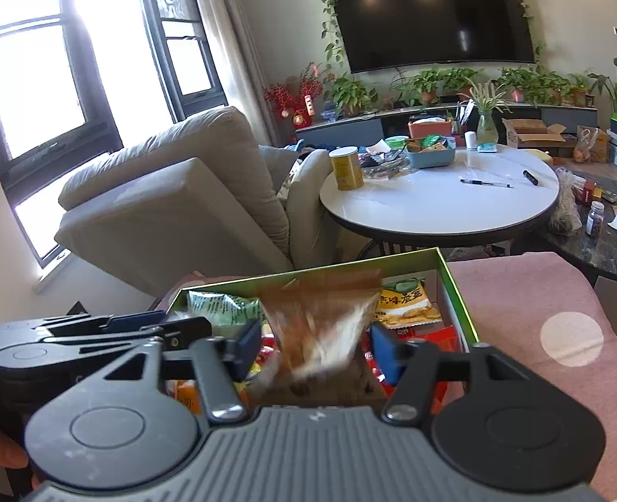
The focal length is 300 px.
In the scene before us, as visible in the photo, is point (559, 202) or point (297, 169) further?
point (297, 169)

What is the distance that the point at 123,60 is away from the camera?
117.5 cm

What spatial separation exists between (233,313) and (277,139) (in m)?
2.23

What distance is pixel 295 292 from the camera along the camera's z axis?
0.15 metres

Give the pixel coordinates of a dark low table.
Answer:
(608, 244)

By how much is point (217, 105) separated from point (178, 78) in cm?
45.9

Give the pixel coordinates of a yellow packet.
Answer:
[404, 306]

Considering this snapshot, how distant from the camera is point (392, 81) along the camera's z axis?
2039 mm

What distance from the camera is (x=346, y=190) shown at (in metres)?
0.88

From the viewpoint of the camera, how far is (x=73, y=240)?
0.58m

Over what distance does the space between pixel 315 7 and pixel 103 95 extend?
1735 mm

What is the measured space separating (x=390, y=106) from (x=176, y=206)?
213.2 cm

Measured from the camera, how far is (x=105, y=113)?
105.8cm

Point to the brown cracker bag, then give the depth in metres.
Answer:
[320, 324], 0.132 metres

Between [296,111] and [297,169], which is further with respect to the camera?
[296,111]

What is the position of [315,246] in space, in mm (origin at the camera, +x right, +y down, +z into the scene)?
(19, -12, 815)

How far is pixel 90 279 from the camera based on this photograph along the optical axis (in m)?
0.95

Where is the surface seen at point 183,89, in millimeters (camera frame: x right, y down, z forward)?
(-854, -1099, 1686)

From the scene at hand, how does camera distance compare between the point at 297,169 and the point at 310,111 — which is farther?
the point at 310,111

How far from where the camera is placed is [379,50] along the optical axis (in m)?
1.88
